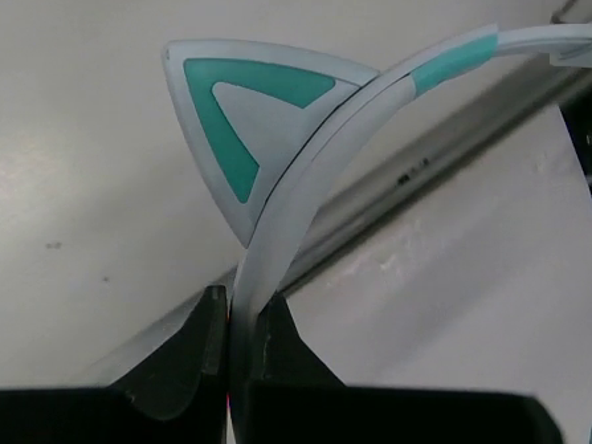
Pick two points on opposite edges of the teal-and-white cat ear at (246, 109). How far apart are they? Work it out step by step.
Physical size: about 4.2 cm
Opposite edges: (165, 48), (298, 149)
Apparent size = sqrt((298 - 165)^2 + (149 - 48)^2) = 167 px
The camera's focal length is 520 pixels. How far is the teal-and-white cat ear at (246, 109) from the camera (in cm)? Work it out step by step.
Depth = focal length * physical size / apparent size = 520 * 4.2 / 167 = 13.1 cm
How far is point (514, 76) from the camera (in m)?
0.450
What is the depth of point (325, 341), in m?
0.410
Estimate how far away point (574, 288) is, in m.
0.494
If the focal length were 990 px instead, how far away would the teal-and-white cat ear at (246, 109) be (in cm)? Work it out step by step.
Depth = focal length * physical size / apparent size = 990 * 4.2 / 167 = 24.9 cm
